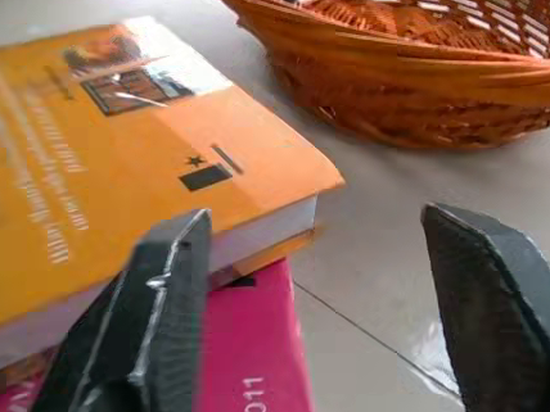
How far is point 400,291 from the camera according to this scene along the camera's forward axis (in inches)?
7.80

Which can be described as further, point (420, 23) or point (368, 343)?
point (420, 23)

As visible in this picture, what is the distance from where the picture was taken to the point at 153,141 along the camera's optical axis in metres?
0.181

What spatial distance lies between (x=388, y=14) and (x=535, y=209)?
179mm

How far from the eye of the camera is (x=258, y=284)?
0.535ft

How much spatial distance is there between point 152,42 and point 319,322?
148mm

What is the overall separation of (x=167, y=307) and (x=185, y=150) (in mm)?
114

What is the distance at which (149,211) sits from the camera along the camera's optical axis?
0.505 ft

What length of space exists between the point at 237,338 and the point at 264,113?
89mm

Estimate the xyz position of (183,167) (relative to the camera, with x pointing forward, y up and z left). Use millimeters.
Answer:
(171, 13, 31)

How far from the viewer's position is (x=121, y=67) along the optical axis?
8.58 inches

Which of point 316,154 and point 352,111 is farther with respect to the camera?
point 352,111

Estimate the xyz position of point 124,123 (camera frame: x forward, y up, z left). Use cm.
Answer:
(18.8, 3.1, 5.7)

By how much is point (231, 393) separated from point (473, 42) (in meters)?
0.291

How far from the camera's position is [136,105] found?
19.7 centimetres

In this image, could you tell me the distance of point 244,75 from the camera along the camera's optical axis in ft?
0.954

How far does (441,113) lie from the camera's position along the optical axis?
0.772ft

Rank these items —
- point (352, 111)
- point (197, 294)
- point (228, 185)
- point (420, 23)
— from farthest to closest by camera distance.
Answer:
1. point (420, 23)
2. point (352, 111)
3. point (228, 185)
4. point (197, 294)

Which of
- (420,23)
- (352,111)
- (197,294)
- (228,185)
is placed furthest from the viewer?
(420,23)

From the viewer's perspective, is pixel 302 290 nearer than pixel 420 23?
Yes

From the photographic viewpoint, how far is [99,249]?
141mm

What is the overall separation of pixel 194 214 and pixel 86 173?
8.4cm

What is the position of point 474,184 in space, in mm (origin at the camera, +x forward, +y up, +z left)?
(246, 11, -97)
